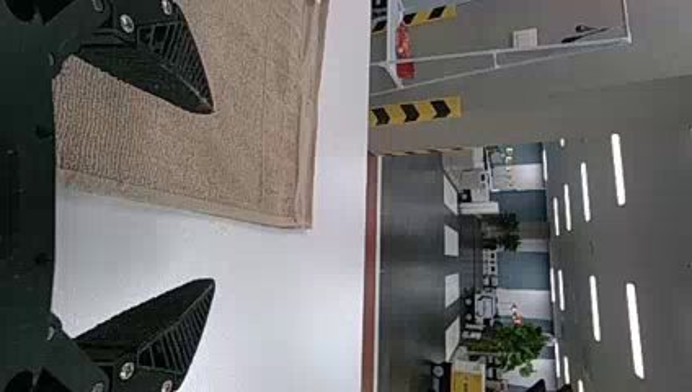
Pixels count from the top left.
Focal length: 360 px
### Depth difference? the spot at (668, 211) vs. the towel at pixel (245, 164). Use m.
about 3.61 meters

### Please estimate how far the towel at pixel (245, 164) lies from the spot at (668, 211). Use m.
about 5.11 meters

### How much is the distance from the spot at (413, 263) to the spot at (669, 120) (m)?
about 2.76 meters

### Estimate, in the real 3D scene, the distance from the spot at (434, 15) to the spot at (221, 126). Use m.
about 2.32 meters

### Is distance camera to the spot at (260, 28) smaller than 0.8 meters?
yes

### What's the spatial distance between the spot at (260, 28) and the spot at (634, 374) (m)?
about 6.89 meters

